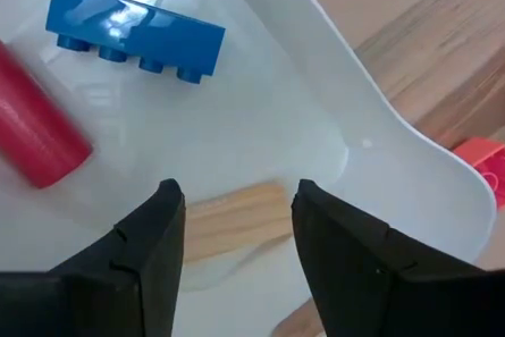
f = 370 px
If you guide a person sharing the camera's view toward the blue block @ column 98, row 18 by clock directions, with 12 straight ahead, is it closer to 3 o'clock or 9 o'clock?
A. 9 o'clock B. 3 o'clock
A
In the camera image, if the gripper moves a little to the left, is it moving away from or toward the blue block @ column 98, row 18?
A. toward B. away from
A
